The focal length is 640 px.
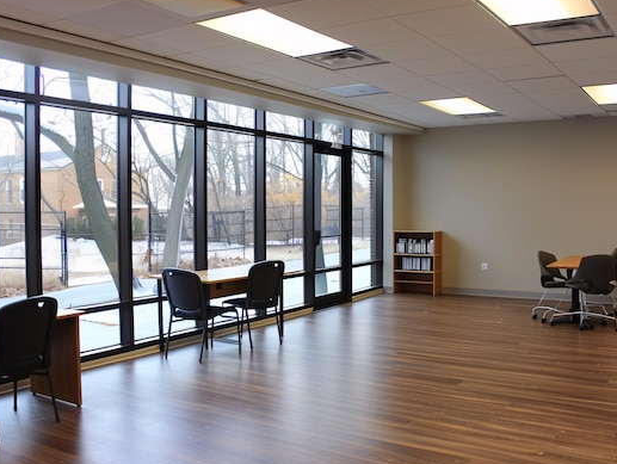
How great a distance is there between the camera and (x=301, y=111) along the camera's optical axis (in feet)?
25.2

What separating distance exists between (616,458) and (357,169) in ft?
23.0

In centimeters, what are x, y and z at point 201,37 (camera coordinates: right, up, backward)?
(-80, 145, -483)

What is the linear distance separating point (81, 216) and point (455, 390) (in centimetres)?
371

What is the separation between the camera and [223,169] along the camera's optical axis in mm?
7581

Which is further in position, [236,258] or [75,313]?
[236,258]

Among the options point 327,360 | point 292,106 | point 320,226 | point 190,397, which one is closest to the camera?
point 190,397

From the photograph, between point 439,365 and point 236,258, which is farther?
point 236,258

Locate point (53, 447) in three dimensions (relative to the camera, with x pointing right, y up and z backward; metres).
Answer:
(-1.57, -1.33, -3.98)

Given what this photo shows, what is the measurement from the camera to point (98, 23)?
443 cm

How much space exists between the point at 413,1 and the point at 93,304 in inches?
159

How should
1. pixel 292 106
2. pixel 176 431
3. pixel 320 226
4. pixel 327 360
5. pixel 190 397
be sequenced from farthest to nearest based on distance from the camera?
pixel 320 226, pixel 292 106, pixel 327 360, pixel 190 397, pixel 176 431

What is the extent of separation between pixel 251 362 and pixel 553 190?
5.84 meters

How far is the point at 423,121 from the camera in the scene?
9.59 meters

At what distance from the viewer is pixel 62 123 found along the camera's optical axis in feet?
19.3

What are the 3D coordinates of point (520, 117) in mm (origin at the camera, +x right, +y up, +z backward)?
(3059, 1649, -9242)

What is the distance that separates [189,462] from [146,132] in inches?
153

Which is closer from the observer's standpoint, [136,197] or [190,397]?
[190,397]

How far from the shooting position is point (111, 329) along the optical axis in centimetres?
631

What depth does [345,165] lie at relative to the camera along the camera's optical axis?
32.1ft

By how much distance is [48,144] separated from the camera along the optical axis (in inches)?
226

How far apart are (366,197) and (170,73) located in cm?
540

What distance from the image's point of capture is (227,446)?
3.95 m
